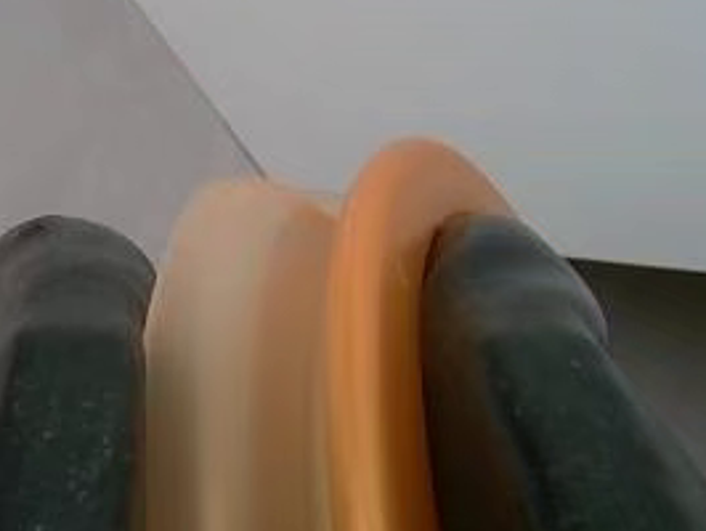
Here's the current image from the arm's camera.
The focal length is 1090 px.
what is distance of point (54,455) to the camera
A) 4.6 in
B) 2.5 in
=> B) 2.5 in
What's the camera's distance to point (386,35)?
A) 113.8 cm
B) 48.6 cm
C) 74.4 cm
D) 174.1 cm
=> B) 48.6 cm
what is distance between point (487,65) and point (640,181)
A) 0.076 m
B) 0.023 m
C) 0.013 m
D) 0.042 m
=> A) 0.076 m
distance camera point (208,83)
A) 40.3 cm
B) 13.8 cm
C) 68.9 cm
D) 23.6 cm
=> C) 68.9 cm
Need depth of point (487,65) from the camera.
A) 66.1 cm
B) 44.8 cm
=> B) 44.8 cm
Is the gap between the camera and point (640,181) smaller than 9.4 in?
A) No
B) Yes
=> A) No
